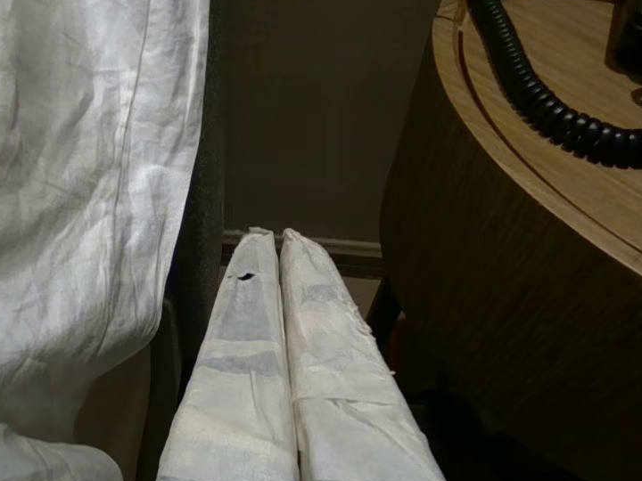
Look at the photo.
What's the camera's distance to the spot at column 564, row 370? 323 mm.
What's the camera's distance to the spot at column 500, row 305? 336 mm.
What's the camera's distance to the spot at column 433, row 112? 358 mm.
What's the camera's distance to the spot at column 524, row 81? 339 mm.
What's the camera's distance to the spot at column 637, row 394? 303 mm.
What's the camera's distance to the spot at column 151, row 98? 295 mm.
